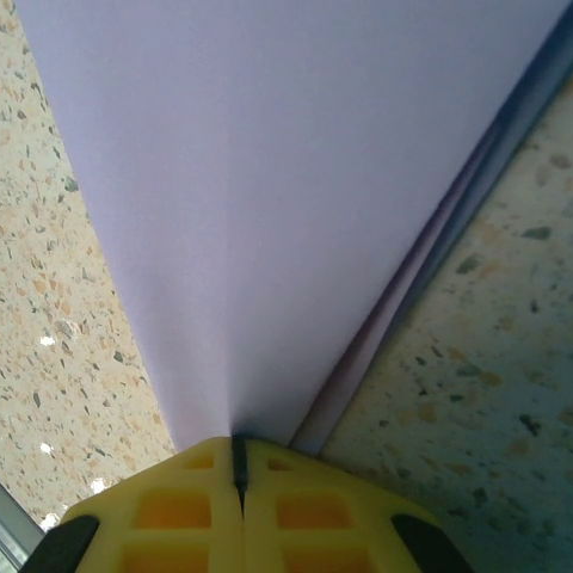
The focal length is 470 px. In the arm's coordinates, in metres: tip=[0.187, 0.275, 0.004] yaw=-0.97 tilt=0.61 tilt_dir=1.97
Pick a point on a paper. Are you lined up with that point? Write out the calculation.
Paper: pixel (266, 152)
Spot straight below the gripper: (246, 463)
Offset right in the image ≈ 0.006 m
Offset up in the image ≈ 0.060 m
Image right, in the arm's axes = (cos(yaw), sin(yaw)) = (cos(-0.97), sin(-0.97)) = (0.565, -0.825)
Image up, in the arm's axes = (-sin(yaw), cos(yaw)) = (0.825, 0.565)
Move = offset right × image right + offset up × image up = 0.006 × (0.565, -0.825) + 0.060 × (0.825, 0.565) = (0.053, 0.029) m
New position = tip + move = (0.187, 0.275) + (0.053, 0.029) = (0.240, 0.304) m
Length of the move = √(0.053² + 0.029²) = 0.060 m
Lined up (within 0.02 m)? 0.060 ≥ 0.02, so no
